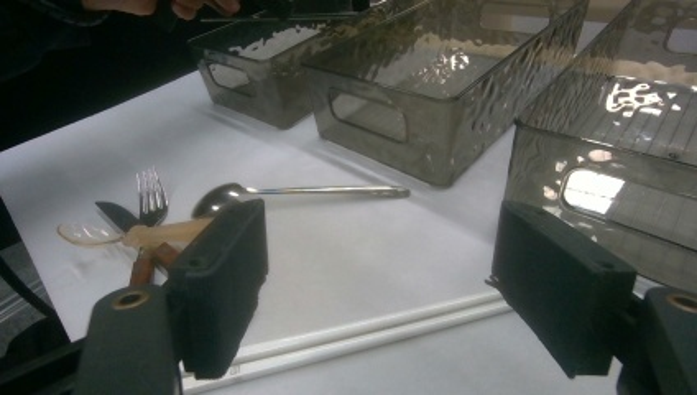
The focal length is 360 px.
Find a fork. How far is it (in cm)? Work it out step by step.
Location: (152, 191)
Endpoints: (140, 198), (166, 196)
Apparent span = sqrt((166 - 140)^2 + (198 - 196)^2) = 26 px
Actual span ≈ 2.5 cm
Depth = focal length * actual span / apparent span = 360 * 2.5 / 26 = 34.6 cm
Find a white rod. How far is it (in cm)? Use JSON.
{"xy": [250, 371], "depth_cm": 19.4}
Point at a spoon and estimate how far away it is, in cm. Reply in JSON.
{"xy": [224, 195], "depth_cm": 30.3}
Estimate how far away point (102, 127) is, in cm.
44.5
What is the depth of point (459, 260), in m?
0.23
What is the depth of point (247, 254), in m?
0.08
